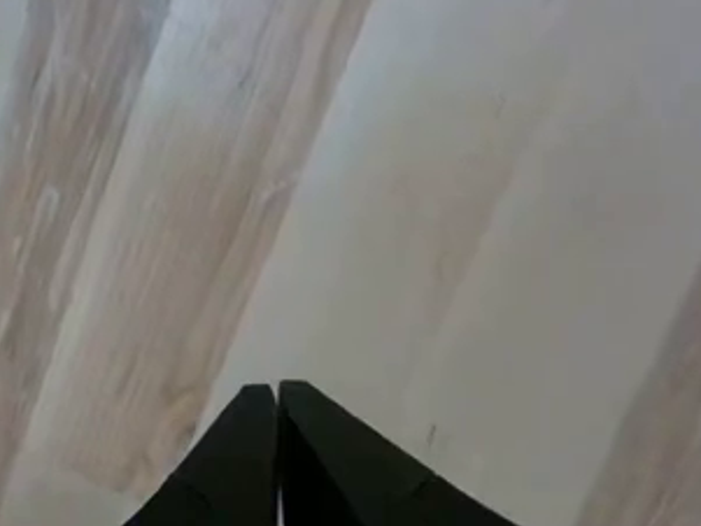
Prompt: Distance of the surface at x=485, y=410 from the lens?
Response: 18.7 cm

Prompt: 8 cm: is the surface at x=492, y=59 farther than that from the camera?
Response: Yes

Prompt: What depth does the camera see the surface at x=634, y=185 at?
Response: 17.6 cm

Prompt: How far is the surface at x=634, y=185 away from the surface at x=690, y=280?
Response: 2.4 cm

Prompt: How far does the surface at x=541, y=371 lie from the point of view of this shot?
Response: 18.5 cm

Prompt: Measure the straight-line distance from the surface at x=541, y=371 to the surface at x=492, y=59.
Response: 7.1 cm

